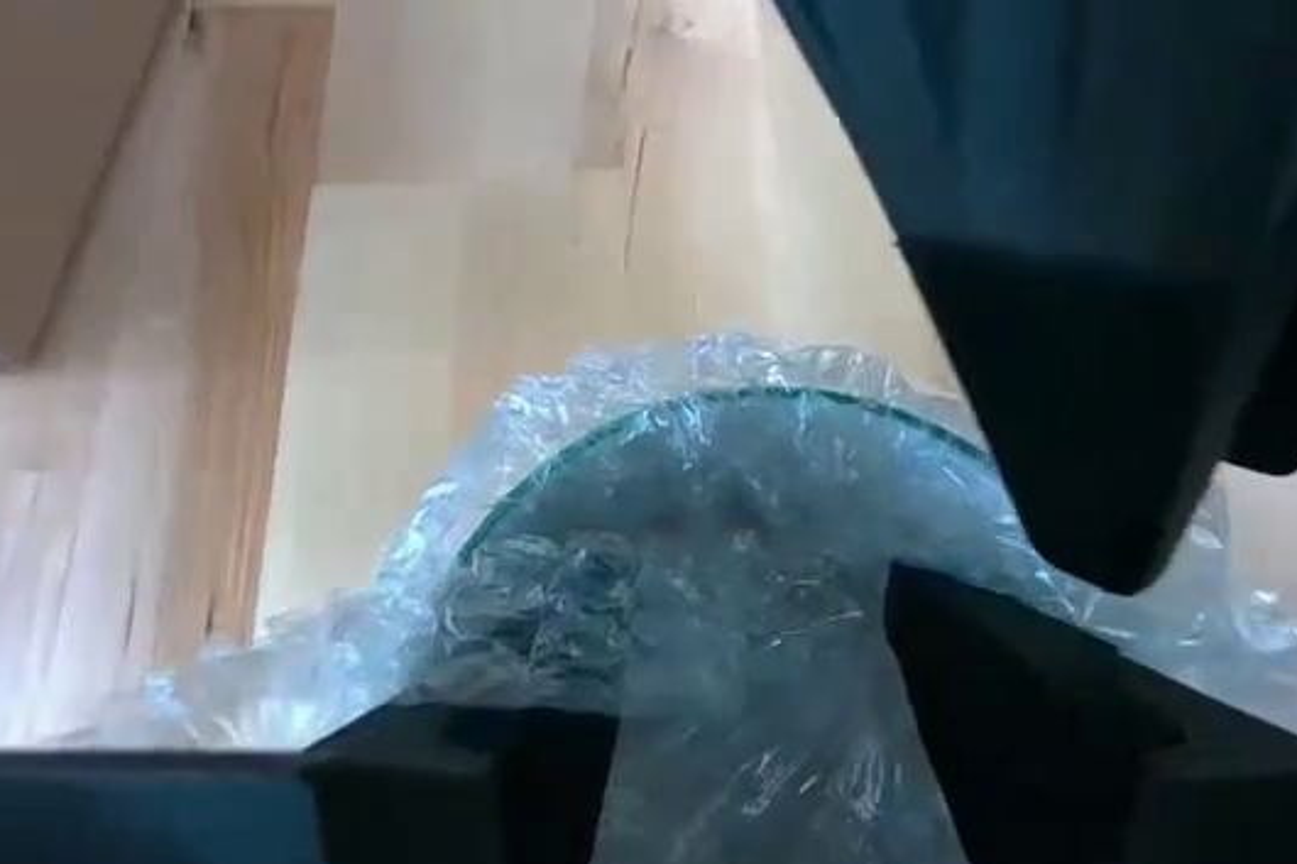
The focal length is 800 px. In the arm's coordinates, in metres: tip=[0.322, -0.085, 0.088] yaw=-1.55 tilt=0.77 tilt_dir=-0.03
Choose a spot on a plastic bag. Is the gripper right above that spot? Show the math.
Plastic bag: pixel (637, 564)
Spot straight below the gripper: (762, 586)
Error right in the image ≈ -0.017 m
Error up in the image ≈ 0.001 m
Image right, in the arm's axes = (cos(yaw), sin(yaw)) = (cos(-1.55), sin(-1.55)) = (0.021, -1.000)
Image up, in the arm's axes = (-sin(yaw), cos(yaw)) = (1.000, 0.021)
Move = error right · image right + error up · image up = -0.017 · (0.021, -1.000) + 0.001 · (1.000, 0.021) = (0.001, 0.017) m
Goal = tip + move = (0.322, -0.085) + (0.001, 0.017) = (0.323, -0.068) m
Length of the move = √(0.001² + 0.017²) = 0.017 m
Lined up (within 0.02 m)? 0.017 < 0.02, so yes
